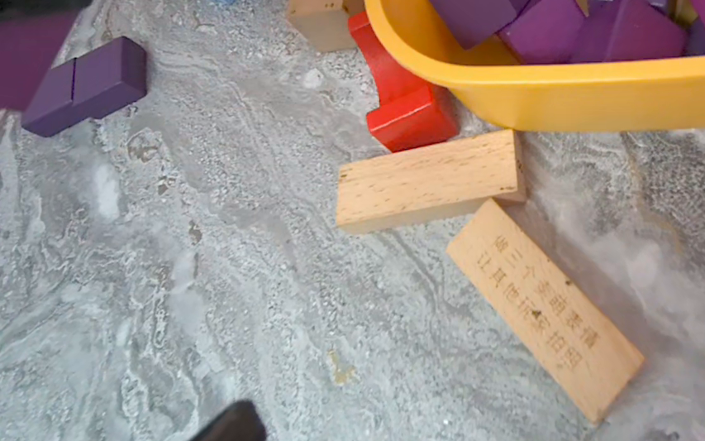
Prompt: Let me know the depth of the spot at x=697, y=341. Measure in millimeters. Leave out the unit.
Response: 168

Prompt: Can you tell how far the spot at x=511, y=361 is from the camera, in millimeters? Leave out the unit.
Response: 199

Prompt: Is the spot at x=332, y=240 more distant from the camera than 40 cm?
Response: no

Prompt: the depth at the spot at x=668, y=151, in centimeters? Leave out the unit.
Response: 19

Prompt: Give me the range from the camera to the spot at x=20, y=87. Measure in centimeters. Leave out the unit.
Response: 18

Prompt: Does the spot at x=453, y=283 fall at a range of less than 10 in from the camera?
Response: yes

